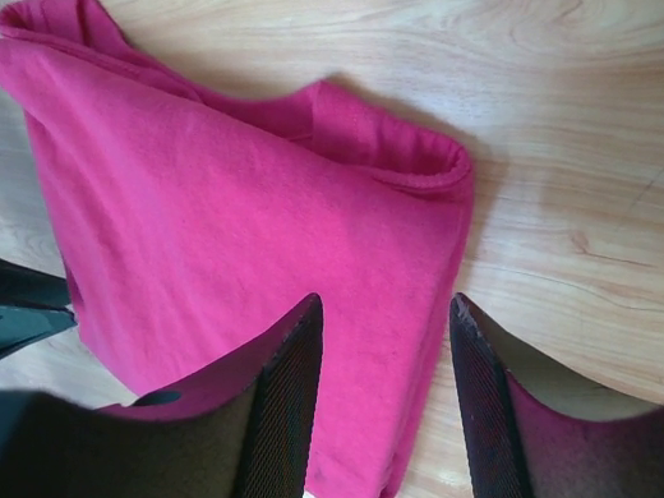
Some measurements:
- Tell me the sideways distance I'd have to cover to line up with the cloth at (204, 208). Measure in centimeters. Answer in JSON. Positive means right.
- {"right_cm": -7.4}
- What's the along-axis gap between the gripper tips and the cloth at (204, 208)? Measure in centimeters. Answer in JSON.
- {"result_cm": 5.7}
